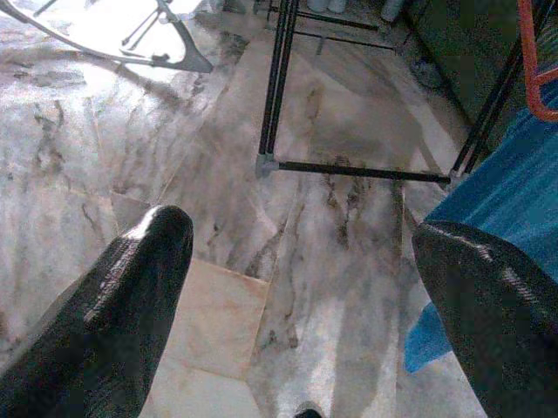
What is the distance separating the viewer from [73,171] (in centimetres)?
76.9

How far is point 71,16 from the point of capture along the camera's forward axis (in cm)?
102.0

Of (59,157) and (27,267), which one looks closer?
(27,267)

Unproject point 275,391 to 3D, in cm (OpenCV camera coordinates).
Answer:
(-1.4, 32.3, 62.3)

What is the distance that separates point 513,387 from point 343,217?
2.631 feet

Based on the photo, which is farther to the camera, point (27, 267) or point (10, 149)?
point (10, 149)

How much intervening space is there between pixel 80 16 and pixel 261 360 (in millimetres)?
1080

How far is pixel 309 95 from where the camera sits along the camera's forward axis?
1.073 meters

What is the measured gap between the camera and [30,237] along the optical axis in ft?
2.211

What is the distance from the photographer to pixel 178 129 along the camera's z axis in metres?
0.890

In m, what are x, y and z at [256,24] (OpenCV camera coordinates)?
(-0.090, -0.629, 1.206)

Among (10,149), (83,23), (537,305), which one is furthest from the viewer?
(83,23)

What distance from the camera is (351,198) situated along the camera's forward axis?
2.941 feet

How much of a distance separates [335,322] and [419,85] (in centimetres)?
94.3

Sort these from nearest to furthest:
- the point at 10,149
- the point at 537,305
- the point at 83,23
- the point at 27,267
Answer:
the point at 537,305 < the point at 27,267 < the point at 10,149 < the point at 83,23

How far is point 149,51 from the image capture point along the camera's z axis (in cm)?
100.3

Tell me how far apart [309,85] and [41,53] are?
0.738 m

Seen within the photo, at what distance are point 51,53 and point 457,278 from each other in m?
1.153

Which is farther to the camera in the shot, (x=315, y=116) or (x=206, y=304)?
(x=315, y=116)

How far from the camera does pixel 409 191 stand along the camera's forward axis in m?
0.955

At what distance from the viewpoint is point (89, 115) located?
2.809 ft

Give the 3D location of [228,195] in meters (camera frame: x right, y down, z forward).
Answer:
(-0.125, -0.030, 0.819)
